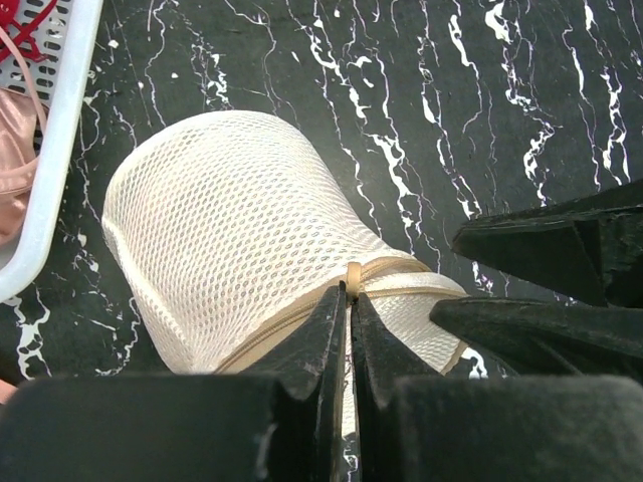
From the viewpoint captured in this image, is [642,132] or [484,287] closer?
[484,287]

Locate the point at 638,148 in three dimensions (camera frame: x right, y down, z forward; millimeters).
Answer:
(367, -108, 472)

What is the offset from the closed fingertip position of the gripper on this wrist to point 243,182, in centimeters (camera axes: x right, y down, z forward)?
(-4.7, -4.9, 6.8)

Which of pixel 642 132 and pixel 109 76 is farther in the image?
pixel 642 132

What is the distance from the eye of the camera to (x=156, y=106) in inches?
13.89

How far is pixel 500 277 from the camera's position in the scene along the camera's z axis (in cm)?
42.0

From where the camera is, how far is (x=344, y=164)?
38.7 centimetres

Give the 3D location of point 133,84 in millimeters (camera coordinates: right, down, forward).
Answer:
(-146, -122, 349)

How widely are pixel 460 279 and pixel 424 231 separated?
60 millimetres

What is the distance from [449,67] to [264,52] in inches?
7.05

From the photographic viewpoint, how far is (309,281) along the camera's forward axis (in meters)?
0.18

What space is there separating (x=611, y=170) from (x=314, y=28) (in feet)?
1.17

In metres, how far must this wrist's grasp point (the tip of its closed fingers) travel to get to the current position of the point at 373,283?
0.01

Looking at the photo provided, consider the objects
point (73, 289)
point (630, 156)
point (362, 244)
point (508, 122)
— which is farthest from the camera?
point (630, 156)

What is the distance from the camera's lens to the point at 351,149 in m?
0.39

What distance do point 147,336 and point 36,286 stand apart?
0.276 feet

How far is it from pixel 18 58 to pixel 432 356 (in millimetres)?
327

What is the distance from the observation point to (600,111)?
461mm

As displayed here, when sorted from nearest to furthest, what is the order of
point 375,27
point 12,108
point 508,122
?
1. point 12,108
2. point 375,27
3. point 508,122

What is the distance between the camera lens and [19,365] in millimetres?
322

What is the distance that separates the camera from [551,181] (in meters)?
0.44

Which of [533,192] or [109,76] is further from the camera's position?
[533,192]

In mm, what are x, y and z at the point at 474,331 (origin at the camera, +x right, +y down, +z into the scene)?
(52, 31, 144)

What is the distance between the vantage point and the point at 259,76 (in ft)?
1.22

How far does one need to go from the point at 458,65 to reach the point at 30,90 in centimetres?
35.9

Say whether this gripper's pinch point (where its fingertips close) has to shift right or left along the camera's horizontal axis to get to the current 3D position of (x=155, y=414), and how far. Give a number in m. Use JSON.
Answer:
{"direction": "left", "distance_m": 0.022}

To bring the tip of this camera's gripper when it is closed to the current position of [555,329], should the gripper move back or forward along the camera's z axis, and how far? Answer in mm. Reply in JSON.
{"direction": "back", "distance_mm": 25}
